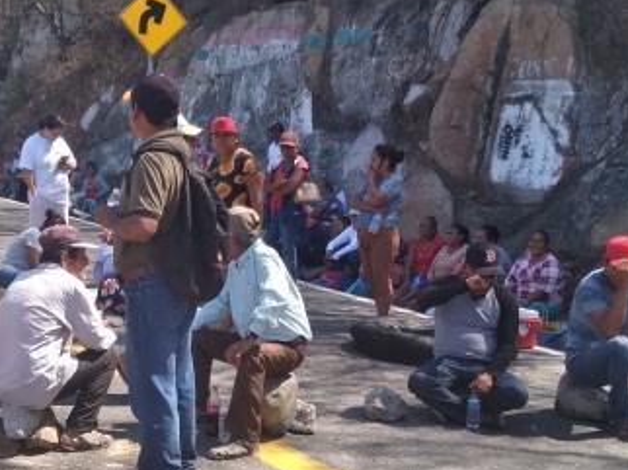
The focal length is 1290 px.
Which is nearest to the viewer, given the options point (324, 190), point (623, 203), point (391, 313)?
point (391, 313)

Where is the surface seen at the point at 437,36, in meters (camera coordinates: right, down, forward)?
(1.58, -2.55, 16.99)

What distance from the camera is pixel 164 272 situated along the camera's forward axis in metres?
5.55

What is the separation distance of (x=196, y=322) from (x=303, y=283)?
6.83 metres

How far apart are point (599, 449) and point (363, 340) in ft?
9.01

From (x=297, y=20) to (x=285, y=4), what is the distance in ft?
2.07

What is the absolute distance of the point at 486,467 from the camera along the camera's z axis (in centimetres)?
675

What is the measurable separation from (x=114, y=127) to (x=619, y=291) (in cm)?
1980

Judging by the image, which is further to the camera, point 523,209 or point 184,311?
point 523,209

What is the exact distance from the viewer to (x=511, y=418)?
7886 mm

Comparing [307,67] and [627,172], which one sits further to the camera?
[307,67]

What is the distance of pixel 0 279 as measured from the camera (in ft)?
27.9

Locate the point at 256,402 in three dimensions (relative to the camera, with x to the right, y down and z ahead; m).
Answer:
(-0.30, 0.88, 6.75)

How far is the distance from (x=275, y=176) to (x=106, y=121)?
1401 centimetres

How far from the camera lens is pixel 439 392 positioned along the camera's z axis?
7.53 metres

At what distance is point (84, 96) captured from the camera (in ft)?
99.1

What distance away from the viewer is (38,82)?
34.7m

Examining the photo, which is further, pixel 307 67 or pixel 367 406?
pixel 307 67

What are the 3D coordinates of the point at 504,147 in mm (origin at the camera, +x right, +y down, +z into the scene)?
(2185, -1004, 15235)

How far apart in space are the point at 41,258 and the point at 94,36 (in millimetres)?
24941

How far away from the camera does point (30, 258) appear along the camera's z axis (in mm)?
7708

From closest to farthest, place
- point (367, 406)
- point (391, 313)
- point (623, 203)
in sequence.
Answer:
point (367, 406) < point (391, 313) < point (623, 203)

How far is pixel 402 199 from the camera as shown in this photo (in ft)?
53.0
